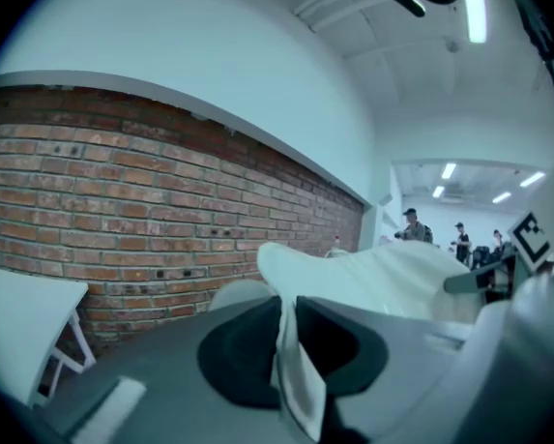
Of the two, the spot at pixel (302, 133) and the spot at pixel (221, 103), which one is farther back?
[A] the spot at pixel (302, 133) [B] the spot at pixel (221, 103)
[A] the spot at pixel (302, 133)
Of the two, the spot at pixel (205, 260) and the spot at pixel (311, 174), which one is farther back?
[A] the spot at pixel (205, 260) [B] the spot at pixel (311, 174)
[B] the spot at pixel (311, 174)
Of the two, the spot at pixel (407, 153) and the spot at pixel (273, 240), which one is farther back?
[A] the spot at pixel (407, 153) [B] the spot at pixel (273, 240)
[A] the spot at pixel (407, 153)
